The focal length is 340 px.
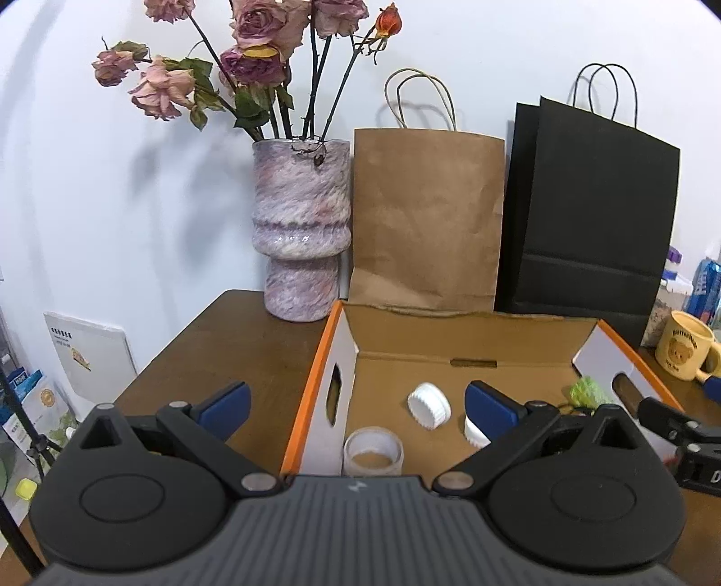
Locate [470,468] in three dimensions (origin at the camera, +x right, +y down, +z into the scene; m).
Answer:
(0.025, 0.037, 0.064)

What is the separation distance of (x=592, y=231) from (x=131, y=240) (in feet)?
2.613

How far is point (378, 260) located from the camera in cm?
46.2

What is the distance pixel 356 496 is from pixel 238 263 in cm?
55.4

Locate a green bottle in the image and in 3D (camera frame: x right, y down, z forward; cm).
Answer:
(586,391), at (23.8, 9.5, 28.4)

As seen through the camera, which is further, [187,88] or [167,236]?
[167,236]

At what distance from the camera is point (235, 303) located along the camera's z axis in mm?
502

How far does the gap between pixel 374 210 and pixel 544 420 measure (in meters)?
0.393

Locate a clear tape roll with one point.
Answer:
[373, 455]

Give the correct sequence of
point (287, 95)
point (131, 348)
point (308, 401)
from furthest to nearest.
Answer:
point (131, 348), point (287, 95), point (308, 401)

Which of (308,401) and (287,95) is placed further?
(287,95)

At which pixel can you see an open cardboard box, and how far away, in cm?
(406, 361), 38.1 cm

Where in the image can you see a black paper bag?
(586, 217)

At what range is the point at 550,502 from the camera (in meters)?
0.047

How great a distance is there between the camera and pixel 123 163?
0.501 metres

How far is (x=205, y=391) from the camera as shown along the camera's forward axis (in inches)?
12.32

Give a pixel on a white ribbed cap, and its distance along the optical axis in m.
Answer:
[429,405], 0.272 m

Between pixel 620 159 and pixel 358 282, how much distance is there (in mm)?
408

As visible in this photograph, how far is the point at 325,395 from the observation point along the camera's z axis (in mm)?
245

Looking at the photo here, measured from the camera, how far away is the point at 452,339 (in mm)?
369

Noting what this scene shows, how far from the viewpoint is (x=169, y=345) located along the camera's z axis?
0.381 m

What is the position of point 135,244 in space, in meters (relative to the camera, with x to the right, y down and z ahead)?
(-0.455, -0.116, 0.571)

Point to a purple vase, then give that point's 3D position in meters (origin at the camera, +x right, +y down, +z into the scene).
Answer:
(300, 235), at (-0.069, -0.078, 0.392)
